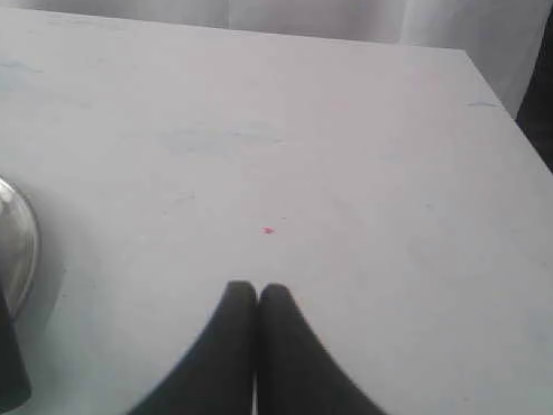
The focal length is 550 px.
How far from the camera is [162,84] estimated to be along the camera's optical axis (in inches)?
21.06

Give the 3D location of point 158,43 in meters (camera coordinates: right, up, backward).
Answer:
(-0.133, 0.185, -0.610)

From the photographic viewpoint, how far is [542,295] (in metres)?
0.37

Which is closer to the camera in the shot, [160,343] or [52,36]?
[160,343]

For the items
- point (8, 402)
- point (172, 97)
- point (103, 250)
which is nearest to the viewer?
point (8, 402)

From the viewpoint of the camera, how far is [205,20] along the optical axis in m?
0.69

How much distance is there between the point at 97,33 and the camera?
2.020 ft

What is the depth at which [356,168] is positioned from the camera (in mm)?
459

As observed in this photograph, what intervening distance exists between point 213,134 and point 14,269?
203mm

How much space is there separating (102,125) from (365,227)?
0.24 metres

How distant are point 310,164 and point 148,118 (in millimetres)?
151

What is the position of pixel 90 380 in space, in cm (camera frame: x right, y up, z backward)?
(-9.8, -9.1, -29.6)

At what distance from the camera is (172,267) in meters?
0.36

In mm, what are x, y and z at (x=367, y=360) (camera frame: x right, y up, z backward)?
(51, -85, -318)

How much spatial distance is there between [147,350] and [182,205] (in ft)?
0.40

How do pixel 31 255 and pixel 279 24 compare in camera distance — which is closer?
pixel 31 255

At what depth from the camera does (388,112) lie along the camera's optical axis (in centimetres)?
53.8

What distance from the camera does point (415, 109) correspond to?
54.7 cm

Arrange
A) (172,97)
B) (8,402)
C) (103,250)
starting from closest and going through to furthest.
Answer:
(8,402)
(103,250)
(172,97)

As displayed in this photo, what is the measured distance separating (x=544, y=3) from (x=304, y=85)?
0.32m

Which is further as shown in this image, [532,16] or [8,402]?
[532,16]

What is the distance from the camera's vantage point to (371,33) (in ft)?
2.26

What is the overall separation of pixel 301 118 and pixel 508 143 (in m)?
0.19
